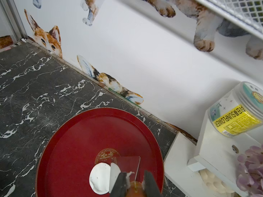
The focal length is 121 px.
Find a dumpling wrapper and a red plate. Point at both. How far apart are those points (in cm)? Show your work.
Dumpling wrapper: pixel (98, 177), depth: about 30.3 cm
Red plate: pixel (72, 145), depth: about 32.8 cm
Difference in the image plane: about 10.3 cm
Depth difference = 32.8 - 30.3 = 2.5 cm
Straight-line distance = sqrt(difference in the image plane^2 + depth difference^2) = sqrt(10.3^2 + 2.5^2) = 10.6 cm
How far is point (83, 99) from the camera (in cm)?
41.8
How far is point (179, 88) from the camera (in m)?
0.372
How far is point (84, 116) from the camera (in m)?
0.368
